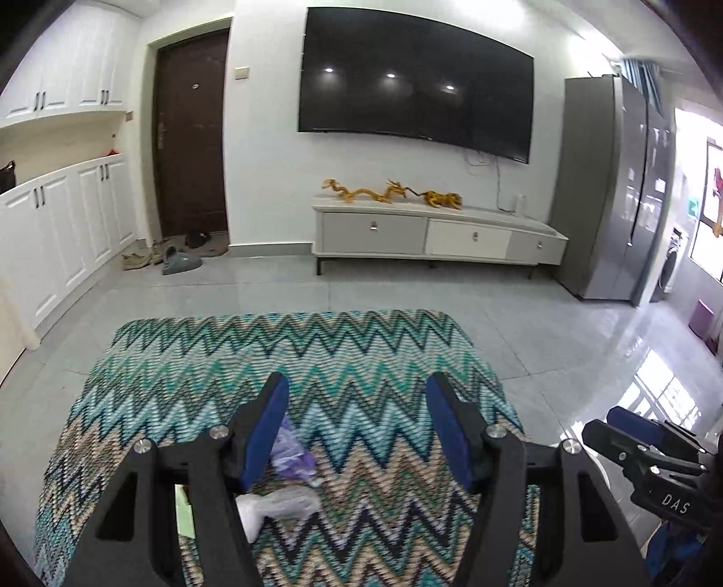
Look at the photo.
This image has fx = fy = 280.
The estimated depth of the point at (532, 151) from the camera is 59.8in.
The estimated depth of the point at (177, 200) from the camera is 77.9in.
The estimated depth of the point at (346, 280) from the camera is 61.2in.
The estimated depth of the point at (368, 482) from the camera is 8.6in.
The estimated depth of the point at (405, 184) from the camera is 63.4in.
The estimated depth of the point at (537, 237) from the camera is 62.8in.
